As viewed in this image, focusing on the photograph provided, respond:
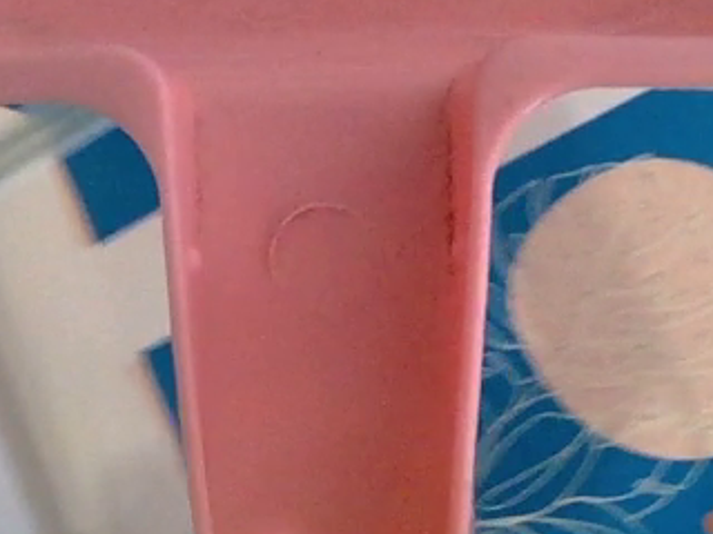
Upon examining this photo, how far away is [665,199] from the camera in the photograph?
70.2cm

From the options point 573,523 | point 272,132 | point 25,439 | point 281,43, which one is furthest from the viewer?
point 25,439

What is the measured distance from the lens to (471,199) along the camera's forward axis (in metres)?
0.069

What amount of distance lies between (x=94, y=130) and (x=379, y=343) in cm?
80.6

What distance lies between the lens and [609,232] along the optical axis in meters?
0.712

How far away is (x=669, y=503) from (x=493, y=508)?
0.137 m

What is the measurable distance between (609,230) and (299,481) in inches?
26.40

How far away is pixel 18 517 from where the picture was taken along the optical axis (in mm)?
740

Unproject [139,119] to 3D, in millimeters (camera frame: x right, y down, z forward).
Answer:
(-17, -11, 67)

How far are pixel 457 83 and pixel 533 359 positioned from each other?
0.672 metres

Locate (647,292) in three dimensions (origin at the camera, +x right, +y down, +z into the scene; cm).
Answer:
(23.1, 2.1, 70.2)

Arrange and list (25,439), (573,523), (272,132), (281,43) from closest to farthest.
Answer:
(272,132) → (281,43) → (573,523) → (25,439)

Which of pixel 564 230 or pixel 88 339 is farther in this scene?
pixel 88 339

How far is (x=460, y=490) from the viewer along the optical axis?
0.243ft

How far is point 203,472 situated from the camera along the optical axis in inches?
2.85

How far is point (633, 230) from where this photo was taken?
707mm

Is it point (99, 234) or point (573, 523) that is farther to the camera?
point (99, 234)

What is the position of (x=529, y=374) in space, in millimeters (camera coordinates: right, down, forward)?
(141, 89, 721)

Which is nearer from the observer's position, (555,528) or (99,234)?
(555,528)

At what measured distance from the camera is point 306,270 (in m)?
0.072

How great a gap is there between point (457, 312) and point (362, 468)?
16mm

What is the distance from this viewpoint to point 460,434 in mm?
73

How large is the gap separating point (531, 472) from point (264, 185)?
0.685 m
